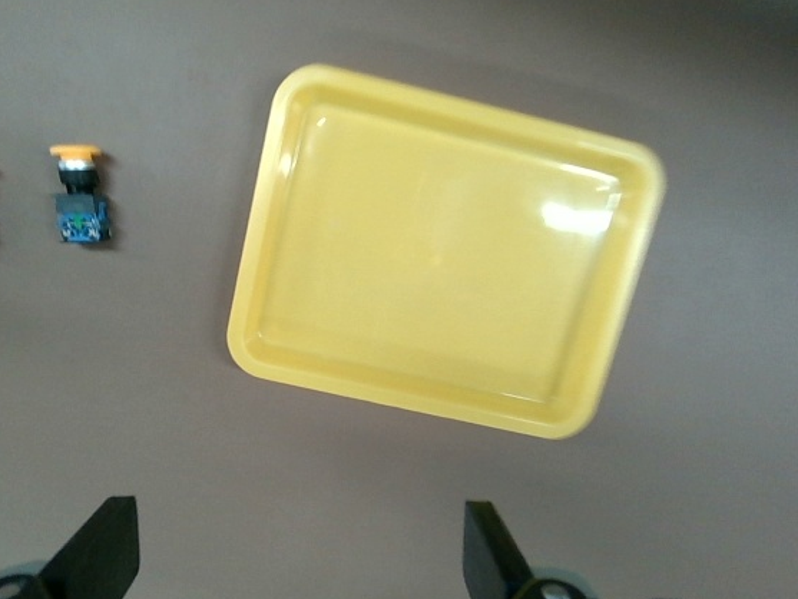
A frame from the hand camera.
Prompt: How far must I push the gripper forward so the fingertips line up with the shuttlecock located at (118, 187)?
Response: I don't see a shuttlecock.

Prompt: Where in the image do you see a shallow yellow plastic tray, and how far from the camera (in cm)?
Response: (447, 251), 49.5cm

